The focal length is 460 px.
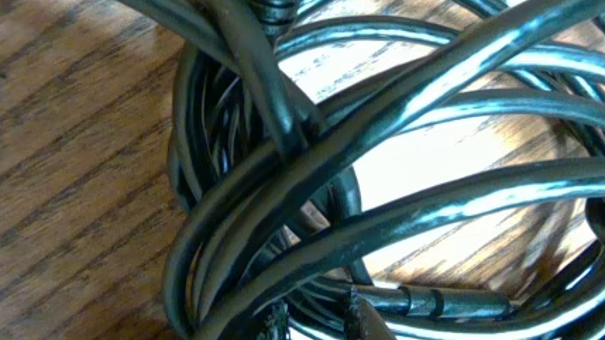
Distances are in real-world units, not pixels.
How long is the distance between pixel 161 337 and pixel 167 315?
0.012 metres

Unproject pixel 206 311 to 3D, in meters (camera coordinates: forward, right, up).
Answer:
(0.073, -0.015, -0.022)

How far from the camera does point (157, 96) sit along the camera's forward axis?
8.1cm

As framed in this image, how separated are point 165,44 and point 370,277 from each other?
6.4 cm

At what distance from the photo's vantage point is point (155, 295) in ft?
0.300

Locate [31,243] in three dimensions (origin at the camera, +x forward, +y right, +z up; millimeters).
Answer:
(81, -47, -13)

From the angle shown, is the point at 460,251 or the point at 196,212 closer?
the point at 196,212

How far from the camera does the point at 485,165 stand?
0.360 ft

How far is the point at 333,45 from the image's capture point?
89 mm

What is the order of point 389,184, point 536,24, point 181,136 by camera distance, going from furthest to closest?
point 389,184 > point 181,136 > point 536,24

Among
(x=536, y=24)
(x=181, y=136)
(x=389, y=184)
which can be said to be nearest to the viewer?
(x=536, y=24)

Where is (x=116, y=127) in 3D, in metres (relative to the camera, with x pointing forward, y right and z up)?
(0.080, -0.032, 0.007)

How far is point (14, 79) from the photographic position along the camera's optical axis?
73 millimetres

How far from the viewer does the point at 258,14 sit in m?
0.065

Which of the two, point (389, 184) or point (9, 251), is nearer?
point (9, 251)

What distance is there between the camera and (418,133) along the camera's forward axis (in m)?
0.101

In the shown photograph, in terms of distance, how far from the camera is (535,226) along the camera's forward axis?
0.399 ft

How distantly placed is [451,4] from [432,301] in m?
0.065

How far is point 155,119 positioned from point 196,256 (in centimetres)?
2.5

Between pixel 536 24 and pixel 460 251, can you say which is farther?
pixel 460 251

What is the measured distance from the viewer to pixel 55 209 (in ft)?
0.265
